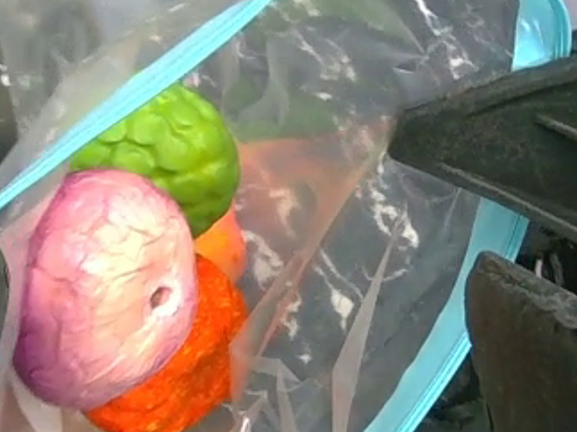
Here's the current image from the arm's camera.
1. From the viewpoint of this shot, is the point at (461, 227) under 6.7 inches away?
Nope.
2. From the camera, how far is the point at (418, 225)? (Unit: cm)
Approx. 21.8 centimeters.
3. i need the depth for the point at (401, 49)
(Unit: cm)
Approx. 19.3 centimeters.
